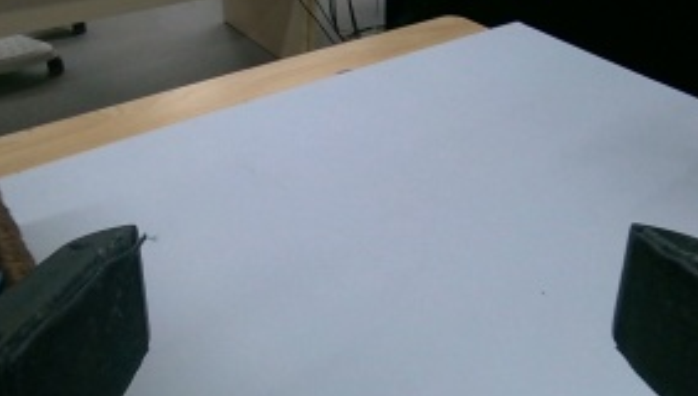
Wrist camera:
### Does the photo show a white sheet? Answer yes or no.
Yes

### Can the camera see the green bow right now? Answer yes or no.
No

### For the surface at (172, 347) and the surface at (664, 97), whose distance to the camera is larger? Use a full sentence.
Measured from the camera, the farther of the surface at (172, 347) and the surface at (664, 97) is the surface at (664, 97).

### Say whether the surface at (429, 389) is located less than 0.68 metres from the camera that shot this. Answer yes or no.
Yes

